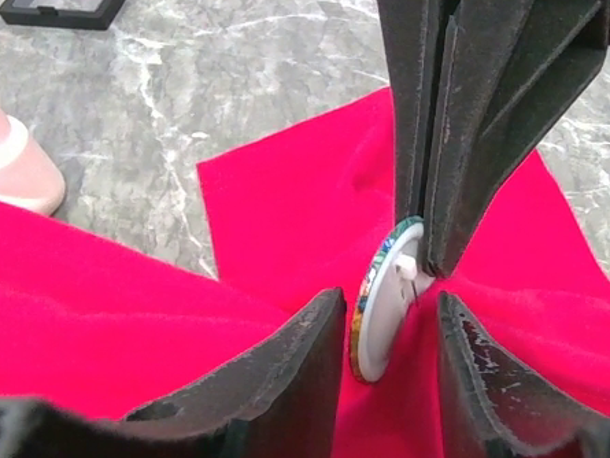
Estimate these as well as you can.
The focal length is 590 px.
Operator: What's the range from the camera to point x=495, y=62? Answer in cm.
Robot: 11.9cm
Operator: Am I right that point x=29, y=125 is closer to the camera than point x=357, y=154, or not? Reply YES or NO.
Robot: NO
Operator: How far off is point x=289, y=248 from whoever took this picture? Answer in cm.
Robot: 29.0cm
Operator: Kindly provide the distance between point x=325, y=194 and point x=80, y=357. Answer in cm.
Robot: 13.2cm
Operator: Less than 20cm from the camera: is that where point x=80, y=357 is? Reply YES or NO.
Robot: NO
Operator: Less than 60cm from the camera: is that where point x=325, y=194 is? Reply YES or NO.
Robot: YES
Operator: Quick sanity check: point x=599, y=110 more than 80cm out from the camera? Reply YES or NO.
Robot: NO
